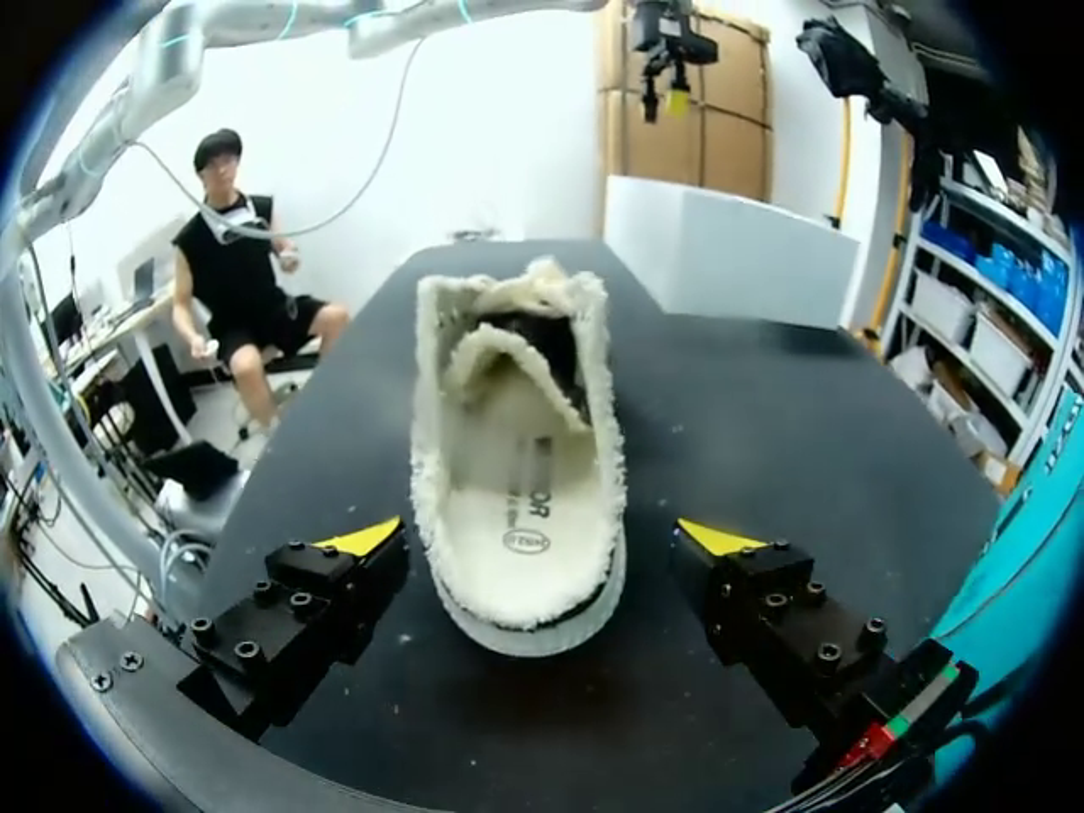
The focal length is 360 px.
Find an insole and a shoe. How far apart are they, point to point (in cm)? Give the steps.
Insole: at (525, 517), depth ≈ 13.9 cm
Shoe: at (517, 458), depth ≈ 16.6 cm
Offset across the image ≈ 2.1 cm
Depth offset = 16.6 - 13.9 = 2.7 cm
Distance = √(offset across the image² + depth offset²) = √(2.1² + 2.7²) = 3.4 cm
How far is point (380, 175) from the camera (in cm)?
120.5
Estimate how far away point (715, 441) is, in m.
0.214
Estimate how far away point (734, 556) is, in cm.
7.0
